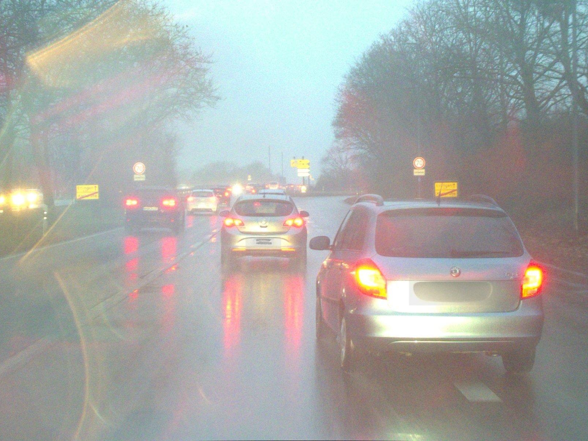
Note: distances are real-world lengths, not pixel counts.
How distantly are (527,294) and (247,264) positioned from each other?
15.6 m

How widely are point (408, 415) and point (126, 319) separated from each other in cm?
4221

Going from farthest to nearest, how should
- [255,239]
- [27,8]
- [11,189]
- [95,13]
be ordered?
[11,189] → [95,13] → [27,8] → [255,239]

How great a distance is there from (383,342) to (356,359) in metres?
0.24

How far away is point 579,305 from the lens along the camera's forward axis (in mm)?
9374

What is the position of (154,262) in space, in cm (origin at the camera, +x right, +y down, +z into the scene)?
(-563, 170, 5083)

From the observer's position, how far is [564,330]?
936cm

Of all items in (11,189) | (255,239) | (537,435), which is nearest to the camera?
(537,435)

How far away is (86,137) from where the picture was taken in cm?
5047

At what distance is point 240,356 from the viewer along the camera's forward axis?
81.2 ft

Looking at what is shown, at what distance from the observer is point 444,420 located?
9296 millimetres

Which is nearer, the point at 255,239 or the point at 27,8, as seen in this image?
the point at 255,239

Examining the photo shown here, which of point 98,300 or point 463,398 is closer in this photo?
point 463,398

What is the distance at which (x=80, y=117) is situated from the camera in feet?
165

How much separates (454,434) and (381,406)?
1.87ft

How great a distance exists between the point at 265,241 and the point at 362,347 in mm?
15538

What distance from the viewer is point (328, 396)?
9.30 metres

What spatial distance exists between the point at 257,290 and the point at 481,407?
15.7 metres

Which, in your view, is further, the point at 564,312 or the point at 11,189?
the point at 11,189

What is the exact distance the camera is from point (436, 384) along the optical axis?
9.29 meters

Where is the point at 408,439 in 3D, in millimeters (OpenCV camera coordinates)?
(840, 1590, 9217)

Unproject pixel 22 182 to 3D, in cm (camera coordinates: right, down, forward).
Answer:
(-1080, -151, 5013)

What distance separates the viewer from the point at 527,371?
934cm
